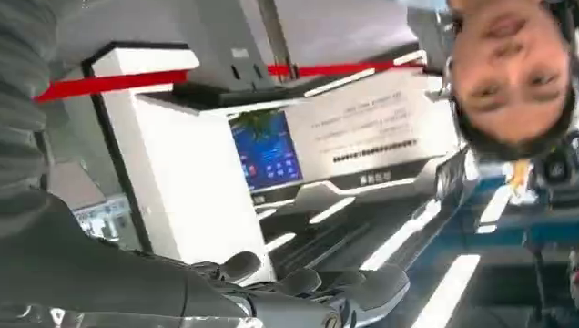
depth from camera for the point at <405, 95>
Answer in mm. Roughly 5540 mm.
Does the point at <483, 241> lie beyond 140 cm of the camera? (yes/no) Yes.
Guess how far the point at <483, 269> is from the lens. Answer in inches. Roughly 124.3 in.
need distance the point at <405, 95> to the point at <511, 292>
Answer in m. Roughly 3.335 m.
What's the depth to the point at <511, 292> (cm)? Roughly 281.9 cm.
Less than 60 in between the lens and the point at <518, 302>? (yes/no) No.
